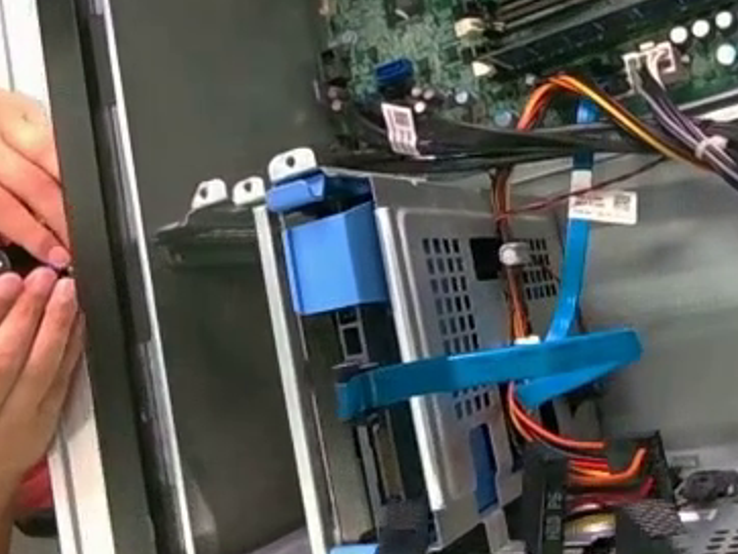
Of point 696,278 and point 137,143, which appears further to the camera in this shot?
point 696,278

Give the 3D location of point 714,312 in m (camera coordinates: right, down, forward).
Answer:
(0.145, 0.015, 0.325)

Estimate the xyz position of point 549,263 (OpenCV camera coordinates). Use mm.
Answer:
(73, -5, 322)

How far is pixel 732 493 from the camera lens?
0.29 meters

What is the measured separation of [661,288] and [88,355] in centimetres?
22.5

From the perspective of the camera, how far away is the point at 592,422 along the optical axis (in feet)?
1.14

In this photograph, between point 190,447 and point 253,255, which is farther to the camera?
point 253,255

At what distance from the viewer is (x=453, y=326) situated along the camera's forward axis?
10.25 inches

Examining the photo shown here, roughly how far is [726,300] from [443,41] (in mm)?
173

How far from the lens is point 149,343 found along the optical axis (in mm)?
265

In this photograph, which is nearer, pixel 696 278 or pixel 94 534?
pixel 696 278

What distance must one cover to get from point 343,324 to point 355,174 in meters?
0.04

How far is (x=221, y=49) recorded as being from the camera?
1.096ft

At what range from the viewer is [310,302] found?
0.24 m

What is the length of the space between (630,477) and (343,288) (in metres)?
0.09

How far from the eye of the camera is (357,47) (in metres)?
0.40

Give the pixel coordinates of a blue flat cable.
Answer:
[478, 377]

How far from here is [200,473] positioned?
0.28 meters
